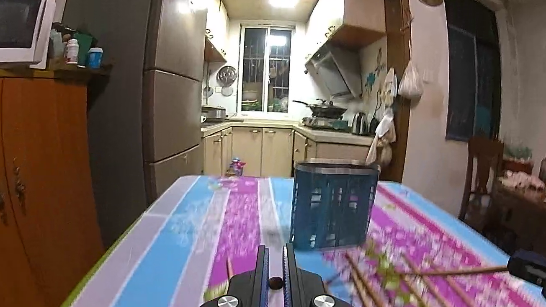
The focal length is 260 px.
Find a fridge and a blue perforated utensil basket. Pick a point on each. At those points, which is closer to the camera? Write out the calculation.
Fridge: pixel (143, 7), depth ~ 73.0 cm
Blue perforated utensil basket: pixel (333, 192), depth ~ 39.6 cm
Depths: 39.6 < 73.0
Closer: blue perforated utensil basket
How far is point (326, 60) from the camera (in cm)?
249.5
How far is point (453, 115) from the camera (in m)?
1.570
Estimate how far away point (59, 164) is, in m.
0.626
